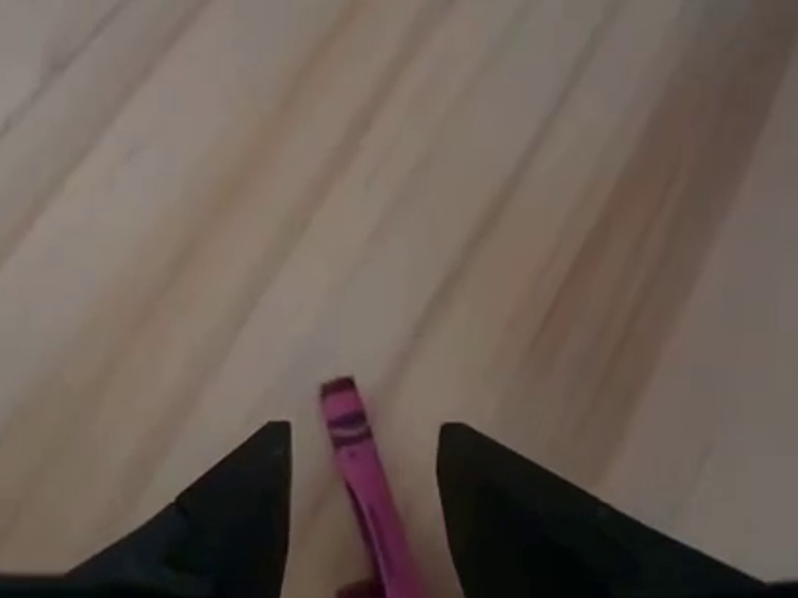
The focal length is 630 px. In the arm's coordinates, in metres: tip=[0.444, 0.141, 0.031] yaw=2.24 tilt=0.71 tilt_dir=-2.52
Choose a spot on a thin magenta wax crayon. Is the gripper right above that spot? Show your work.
Thin magenta wax crayon: pixel (365, 515)
Going straight down, the gripper lands at: (358, 474)
Error right in the image ≈ 0.002 m
Error up in the image ≈ -0.008 m
Image right, in the arm's axes = (cos(yaw), sin(yaw)) = (cos(2.24), sin(2.24)) = (-0.620, 0.784)
Image up, in the arm's axes = (-sin(yaw), cos(yaw)) = (-0.784, -0.620)
Move = error right · image right + error up · image up = 0.002 · (-0.620, 0.784) + (-0.008) · (-0.784, -0.620) = (0.005, 0.007) m
New position = tip + move = (0.444, 0.141) + (0.005, 0.007) = (0.449, 0.148) m
Length of the move = √(0.005² + 0.007²) = 0.009 m
Lined up (within 0.02 m)? 0.009 < 0.02, so yes
